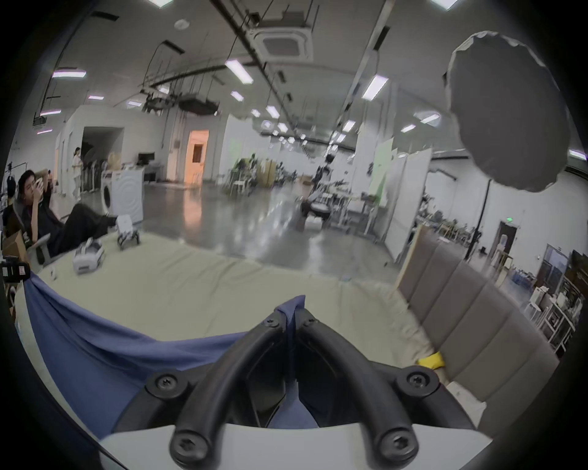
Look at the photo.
<question>Which is closer: the spot at pixel (176, 221), the spot at pixel (152, 228)?</question>
<answer>the spot at pixel (152, 228)</answer>
<question>does the spot at pixel (383, 159) exceed 2 m in distance from the camera
Write 1 for yes and 0 for no.</question>
<answer>1</answer>
<question>What distance separates the spot at pixel (377, 230) from the camera? A rough figure will do.</question>
<answer>3.6 m</answer>
<question>Find the depth of the spot at pixel (410, 191). A rough figure will do.</question>
<answer>2.3 m</answer>
<question>What is the distance between the spot at pixel (218, 290) and the spot at pixel (383, 159), measured point to point? A rough figure will do.</question>
<answer>3.9 m</answer>
<question>Can you tell me whether the spot at pixel (218, 290) or the spot at pixel (373, 150) is closer to the camera?</question>
<answer>the spot at pixel (218, 290)</answer>
